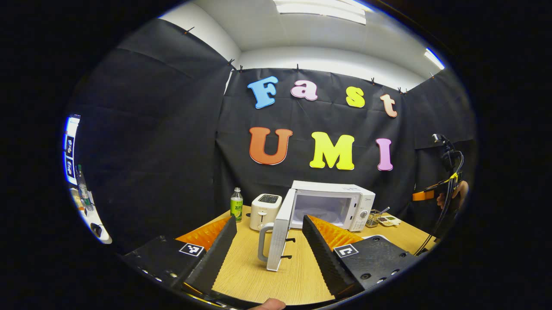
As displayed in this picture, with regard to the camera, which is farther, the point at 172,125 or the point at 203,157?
the point at 203,157

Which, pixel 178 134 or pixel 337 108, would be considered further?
pixel 337 108

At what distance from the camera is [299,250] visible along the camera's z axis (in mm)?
395

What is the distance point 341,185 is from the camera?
714mm

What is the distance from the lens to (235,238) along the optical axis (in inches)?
17.77

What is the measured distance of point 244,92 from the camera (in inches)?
40.02

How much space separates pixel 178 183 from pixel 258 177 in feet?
1.794

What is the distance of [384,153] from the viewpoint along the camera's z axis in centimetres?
81.5

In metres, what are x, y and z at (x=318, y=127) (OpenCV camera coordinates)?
(0.324, -0.250, 0.955)

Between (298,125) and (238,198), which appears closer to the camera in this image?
(238,198)

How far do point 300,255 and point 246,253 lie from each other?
19.3 cm

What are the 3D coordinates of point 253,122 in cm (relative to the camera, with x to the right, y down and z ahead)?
(-15.5, -29.3, 100.2)

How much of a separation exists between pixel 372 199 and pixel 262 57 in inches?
82.25

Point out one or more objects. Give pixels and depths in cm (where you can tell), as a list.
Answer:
- white toaster [264, 211]: 53.5 cm
- door [276, 239]
- green bottle [236, 204]: 59.5 cm

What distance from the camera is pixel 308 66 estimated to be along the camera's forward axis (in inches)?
39.79

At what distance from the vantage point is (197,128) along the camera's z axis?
79.9cm

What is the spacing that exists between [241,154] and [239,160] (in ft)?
0.160

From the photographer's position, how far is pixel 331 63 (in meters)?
1.015
